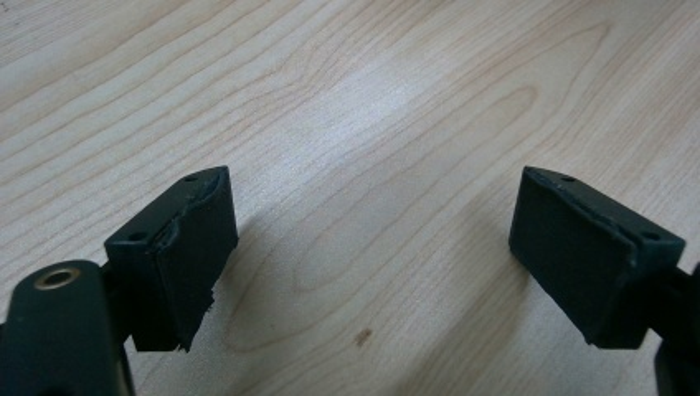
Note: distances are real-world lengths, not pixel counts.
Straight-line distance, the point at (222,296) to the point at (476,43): 126 mm.
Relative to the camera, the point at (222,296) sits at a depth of 98 mm.
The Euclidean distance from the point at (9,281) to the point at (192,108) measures 72 mm.
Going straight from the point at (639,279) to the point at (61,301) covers 96 mm.
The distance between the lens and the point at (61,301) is 56 mm.
